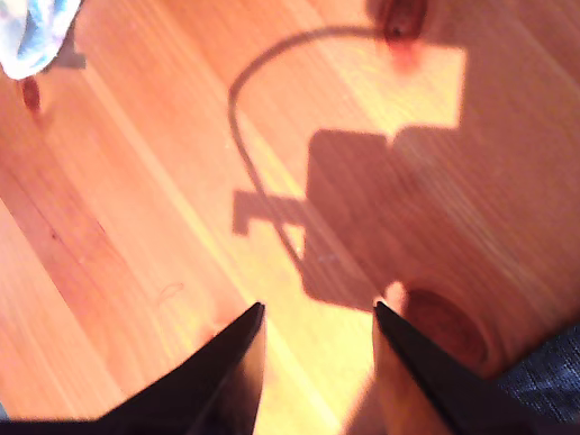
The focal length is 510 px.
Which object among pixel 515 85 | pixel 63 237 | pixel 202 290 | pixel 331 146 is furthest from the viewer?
pixel 63 237

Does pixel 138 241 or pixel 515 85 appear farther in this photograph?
pixel 138 241

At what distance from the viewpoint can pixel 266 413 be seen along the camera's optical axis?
8.66 inches

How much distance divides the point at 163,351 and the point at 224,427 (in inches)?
6.18

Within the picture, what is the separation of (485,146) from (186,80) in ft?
0.405

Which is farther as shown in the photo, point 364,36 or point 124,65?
point 124,65

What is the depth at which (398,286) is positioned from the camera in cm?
18.6

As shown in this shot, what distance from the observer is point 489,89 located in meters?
0.163

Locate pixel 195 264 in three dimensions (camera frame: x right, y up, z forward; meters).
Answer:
(-0.042, -0.021, 0.226)

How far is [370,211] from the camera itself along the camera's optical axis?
187mm

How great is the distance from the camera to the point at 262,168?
205 millimetres

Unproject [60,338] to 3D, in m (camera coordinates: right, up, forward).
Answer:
(-0.118, -0.063, 0.271)

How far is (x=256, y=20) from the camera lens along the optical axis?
0.198 m

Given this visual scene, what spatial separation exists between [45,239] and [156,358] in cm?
8.5

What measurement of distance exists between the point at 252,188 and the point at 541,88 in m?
0.111

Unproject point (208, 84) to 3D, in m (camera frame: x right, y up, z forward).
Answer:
(-0.033, 0.055, 0.211)

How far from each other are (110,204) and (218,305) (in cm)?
7.2

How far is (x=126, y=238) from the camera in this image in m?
0.242

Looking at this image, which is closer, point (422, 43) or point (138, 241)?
point (422, 43)

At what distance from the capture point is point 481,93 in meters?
0.165

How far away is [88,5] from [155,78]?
5.0 cm

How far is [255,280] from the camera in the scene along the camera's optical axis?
0.701ft

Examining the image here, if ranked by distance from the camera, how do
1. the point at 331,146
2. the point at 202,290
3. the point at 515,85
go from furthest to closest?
1. the point at 202,290
2. the point at 331,146
3. the point at 515,85
